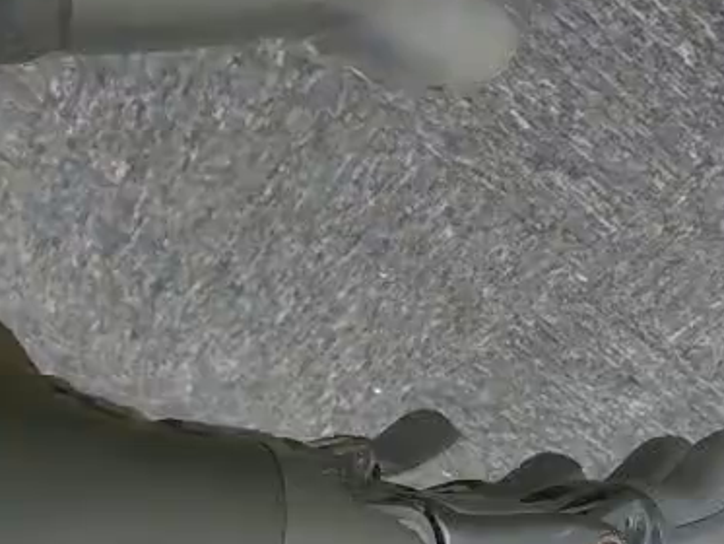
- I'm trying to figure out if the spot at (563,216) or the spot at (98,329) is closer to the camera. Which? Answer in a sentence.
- Of the spot at (563,216) and the spot at (98,329), the lower depth value goes to the spot at (563,216).
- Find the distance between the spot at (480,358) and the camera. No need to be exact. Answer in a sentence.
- The camera sees the spot at (480,358) at a depth of 81 cm.
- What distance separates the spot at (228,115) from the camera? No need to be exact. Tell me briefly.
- The scene depth at the spot at (228,115) is 75 cm.
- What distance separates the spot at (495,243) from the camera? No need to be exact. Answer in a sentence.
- The estimated depth of the spot at (495,243) from the camera is 73 cm.
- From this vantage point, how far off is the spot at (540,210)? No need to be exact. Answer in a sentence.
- From the lens, the spot at (540,210) is about 70 cm away.
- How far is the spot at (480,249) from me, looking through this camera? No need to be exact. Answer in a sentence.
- Seen from the camera, the spot at (480,249) lies at a depth of 74 cm.
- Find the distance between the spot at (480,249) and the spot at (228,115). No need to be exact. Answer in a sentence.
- The real-world distance between the spot at (480,249) and the spot at (228,115) is approximately 24 cm.
